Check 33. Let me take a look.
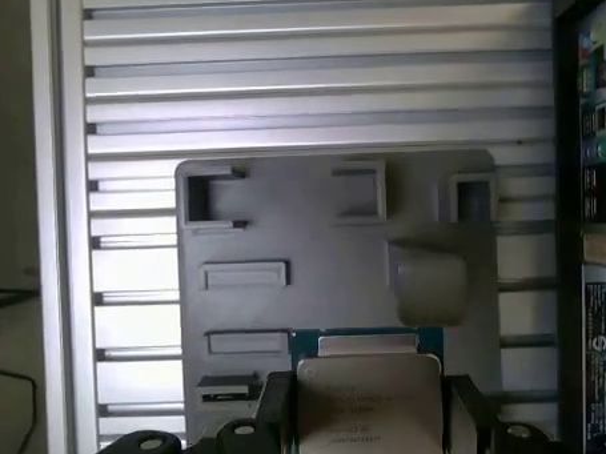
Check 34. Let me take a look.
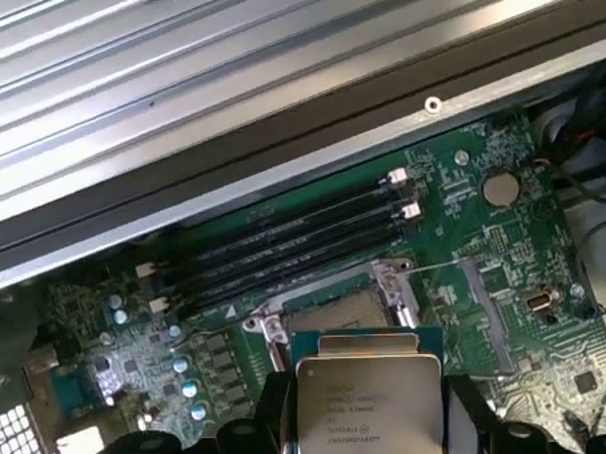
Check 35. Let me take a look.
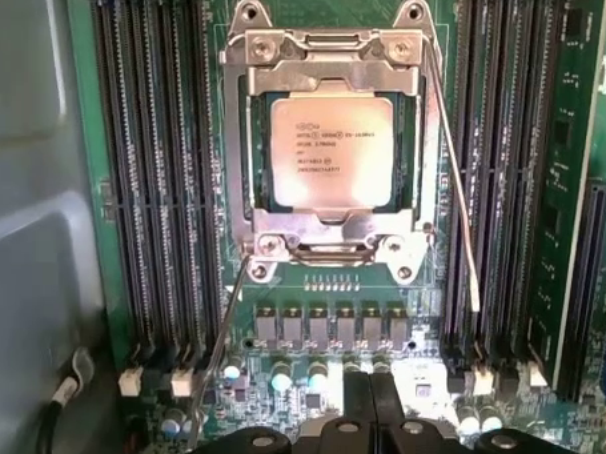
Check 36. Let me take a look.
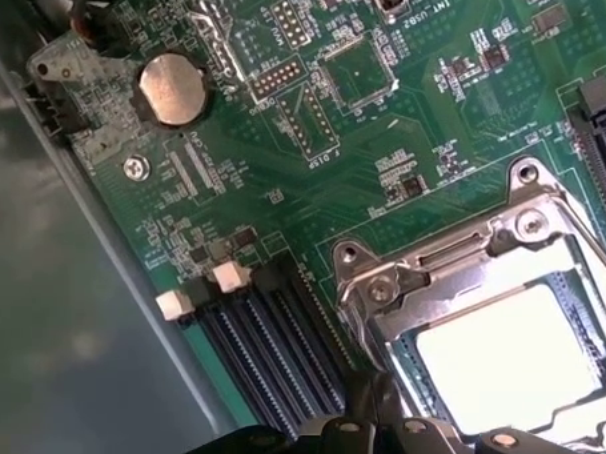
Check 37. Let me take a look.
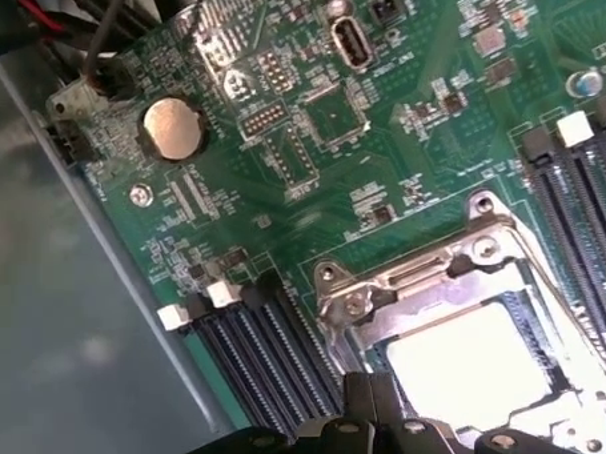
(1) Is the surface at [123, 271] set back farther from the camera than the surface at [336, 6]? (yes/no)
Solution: Yes.
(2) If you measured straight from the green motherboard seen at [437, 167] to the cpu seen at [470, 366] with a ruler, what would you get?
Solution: ~66 millimeters.
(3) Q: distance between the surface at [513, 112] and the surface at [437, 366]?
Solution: ~85 millimeters.
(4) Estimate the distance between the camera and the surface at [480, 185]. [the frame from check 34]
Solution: ~296 millimeters.
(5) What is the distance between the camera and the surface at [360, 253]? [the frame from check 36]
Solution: ~157 millimeters.
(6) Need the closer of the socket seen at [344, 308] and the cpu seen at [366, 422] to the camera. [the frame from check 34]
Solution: The cpu.
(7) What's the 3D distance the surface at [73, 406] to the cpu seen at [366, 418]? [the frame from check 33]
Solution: ~314 millimeters.
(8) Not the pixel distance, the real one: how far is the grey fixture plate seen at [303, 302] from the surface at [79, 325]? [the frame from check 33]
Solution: ~159 millimeters.
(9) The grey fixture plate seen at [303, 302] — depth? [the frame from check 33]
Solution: ~355 millimeters.
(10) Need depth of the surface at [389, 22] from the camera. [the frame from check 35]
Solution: ~178 millimeters.
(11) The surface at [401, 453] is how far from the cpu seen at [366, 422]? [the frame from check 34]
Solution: ~12 millimeters.
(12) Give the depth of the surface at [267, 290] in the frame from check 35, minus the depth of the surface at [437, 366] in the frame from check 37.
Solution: 37 millimeters.
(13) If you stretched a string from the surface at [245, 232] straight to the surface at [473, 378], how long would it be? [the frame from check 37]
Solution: ~91 millimeters.
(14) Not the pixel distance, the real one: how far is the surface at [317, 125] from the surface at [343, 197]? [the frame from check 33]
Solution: ~53 millimeters.
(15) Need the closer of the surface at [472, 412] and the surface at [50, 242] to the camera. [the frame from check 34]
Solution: The surface at [472, 412].
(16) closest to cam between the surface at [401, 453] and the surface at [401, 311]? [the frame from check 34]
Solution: The surface at [401, 453].
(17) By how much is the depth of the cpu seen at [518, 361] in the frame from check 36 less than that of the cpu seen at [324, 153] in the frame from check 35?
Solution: 35 millimeters.
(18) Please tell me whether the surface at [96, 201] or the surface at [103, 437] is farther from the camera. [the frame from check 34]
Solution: The surface at [103, 437].
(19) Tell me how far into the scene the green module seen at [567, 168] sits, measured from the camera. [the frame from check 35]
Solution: ~166 millimeters.
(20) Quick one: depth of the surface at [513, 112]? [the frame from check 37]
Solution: ~153 millimeters.
